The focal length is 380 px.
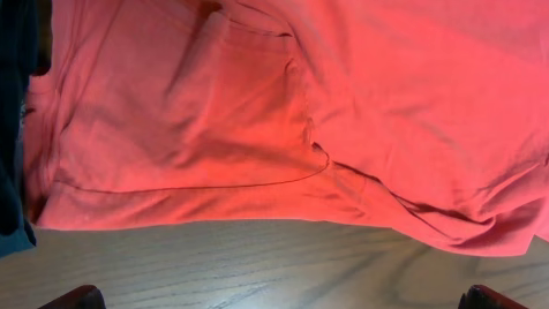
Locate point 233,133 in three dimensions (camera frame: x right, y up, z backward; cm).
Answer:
(-3.6, 1.9, -33.5)

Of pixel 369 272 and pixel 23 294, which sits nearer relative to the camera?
pixel 23 294

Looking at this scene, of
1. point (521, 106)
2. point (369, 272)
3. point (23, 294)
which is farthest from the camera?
point (521, 106)

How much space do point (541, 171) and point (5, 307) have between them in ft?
1.74

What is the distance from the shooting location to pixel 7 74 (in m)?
0.25

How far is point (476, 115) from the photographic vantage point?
394mm

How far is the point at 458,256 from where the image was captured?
37.8 cm

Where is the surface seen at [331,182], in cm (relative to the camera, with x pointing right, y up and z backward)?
(5.4, -2.7, -34.9)

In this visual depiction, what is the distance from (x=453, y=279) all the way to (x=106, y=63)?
38.7cm

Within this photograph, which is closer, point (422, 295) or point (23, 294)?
point (23, 294)

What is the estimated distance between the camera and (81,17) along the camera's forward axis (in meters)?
0.31

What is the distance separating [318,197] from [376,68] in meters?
0.14

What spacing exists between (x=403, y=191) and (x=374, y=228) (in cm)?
4.8

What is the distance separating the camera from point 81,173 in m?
0.30

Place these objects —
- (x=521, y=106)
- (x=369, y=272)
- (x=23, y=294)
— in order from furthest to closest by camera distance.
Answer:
1. (x=521, y=106)
2. (x=369, y=272)
3. (x=23, y=294)

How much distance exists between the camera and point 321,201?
34.5 centimetres

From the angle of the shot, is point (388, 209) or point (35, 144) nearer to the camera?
point (35, 144)

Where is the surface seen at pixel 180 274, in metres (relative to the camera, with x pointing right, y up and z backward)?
(-0.080, -0.103, -0.316)

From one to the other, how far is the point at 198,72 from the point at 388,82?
0.600 ft

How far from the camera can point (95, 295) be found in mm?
92

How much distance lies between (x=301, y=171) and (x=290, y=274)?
0.10m

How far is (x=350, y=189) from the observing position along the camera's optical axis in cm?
35.1

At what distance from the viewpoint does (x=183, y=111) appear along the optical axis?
1.073ft
